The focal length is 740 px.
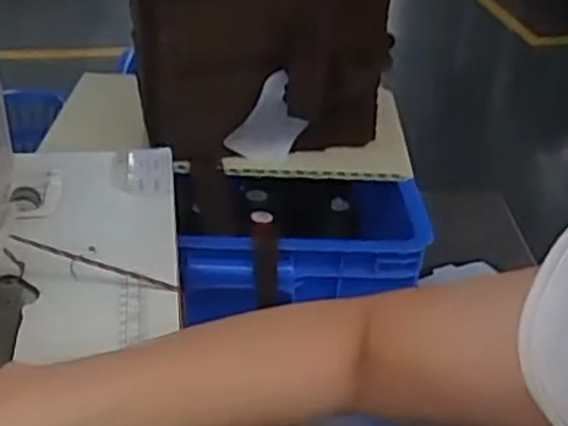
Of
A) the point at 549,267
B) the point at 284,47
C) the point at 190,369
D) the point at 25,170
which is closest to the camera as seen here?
the point at 549,267

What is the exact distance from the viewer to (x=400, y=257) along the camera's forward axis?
0.70 meters

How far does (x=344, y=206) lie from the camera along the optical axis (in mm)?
908

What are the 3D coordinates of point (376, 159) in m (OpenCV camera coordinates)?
(0.097, -0.056, 0.810)

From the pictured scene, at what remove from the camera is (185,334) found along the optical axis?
1.297ft

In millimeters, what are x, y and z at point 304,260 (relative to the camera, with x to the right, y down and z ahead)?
(18, 44, 691)

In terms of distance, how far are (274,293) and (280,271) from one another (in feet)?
0.07

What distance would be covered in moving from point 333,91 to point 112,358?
0.46 m

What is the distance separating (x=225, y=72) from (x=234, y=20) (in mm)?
64

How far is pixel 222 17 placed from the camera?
702mm

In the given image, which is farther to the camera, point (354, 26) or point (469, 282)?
point (354, 26)

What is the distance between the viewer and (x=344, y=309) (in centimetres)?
42.1

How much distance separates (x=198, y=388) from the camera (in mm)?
374

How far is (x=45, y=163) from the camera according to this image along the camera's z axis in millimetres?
654

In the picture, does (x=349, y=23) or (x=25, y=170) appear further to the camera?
(x=349, y=23)

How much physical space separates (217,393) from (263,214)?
508mm

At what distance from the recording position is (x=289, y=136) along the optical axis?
79.0 cm

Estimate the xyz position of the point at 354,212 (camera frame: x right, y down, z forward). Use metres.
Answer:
(0.089, 0.000, 0.963)

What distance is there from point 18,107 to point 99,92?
22.7 cm

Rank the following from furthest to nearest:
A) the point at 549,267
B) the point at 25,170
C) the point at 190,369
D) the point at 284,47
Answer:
the point at 284,47
the point at 25,170
the point at 190,369
the point at 549,267

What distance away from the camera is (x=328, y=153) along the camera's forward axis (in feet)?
2.67

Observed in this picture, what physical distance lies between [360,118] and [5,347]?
462mm
